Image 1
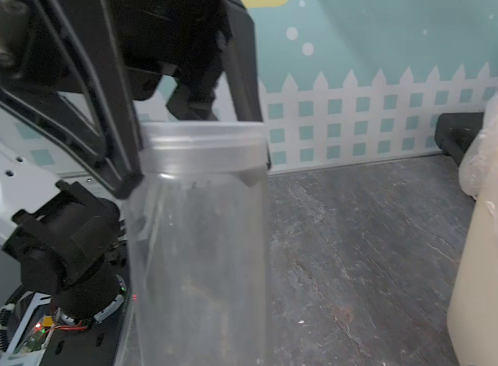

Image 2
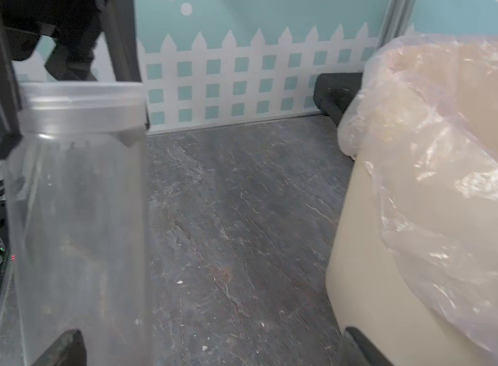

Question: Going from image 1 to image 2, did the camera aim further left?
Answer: no

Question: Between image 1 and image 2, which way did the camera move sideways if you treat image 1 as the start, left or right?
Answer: right

